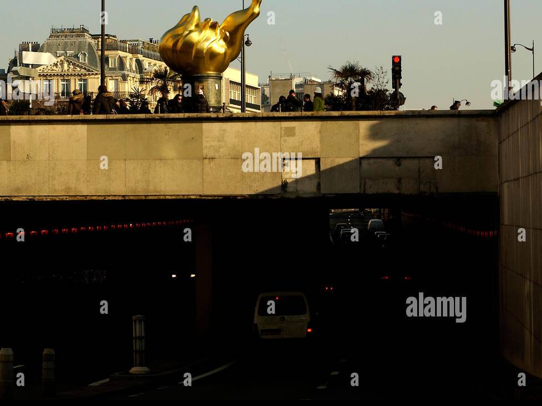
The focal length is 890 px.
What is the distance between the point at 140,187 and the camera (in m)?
23.3

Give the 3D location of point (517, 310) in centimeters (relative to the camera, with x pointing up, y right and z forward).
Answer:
(-236, 543, 1961)

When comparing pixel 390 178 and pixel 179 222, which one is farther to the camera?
pixel 179 222

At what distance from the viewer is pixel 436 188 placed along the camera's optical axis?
22.8 metres

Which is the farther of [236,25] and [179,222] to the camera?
[179,222]

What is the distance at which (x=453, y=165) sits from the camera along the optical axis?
2269 centimetres

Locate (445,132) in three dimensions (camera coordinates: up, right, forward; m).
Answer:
(1.81, 4.47, 22.72)

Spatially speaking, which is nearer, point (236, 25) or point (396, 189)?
point (396, 189)

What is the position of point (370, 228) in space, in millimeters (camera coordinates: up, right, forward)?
(-2240, 8631, 76913)

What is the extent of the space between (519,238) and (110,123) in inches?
427

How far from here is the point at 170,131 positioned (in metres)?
23.3

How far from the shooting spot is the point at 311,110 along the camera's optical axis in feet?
85.7

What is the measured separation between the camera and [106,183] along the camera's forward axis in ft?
76.7

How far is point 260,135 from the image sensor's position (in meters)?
23.1

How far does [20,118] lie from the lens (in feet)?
76.1

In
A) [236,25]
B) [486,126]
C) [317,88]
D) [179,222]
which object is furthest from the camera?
[179,222]

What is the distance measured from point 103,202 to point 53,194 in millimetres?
1526

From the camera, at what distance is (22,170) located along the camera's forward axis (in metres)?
23.4

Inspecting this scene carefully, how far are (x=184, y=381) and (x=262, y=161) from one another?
5978 mm

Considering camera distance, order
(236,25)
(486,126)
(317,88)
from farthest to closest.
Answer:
(317,88) → (236,25) → (486,126)

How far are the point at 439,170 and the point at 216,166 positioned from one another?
574 centimetres

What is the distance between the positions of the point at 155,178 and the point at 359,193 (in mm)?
5354

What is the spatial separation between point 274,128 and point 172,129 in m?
2.68
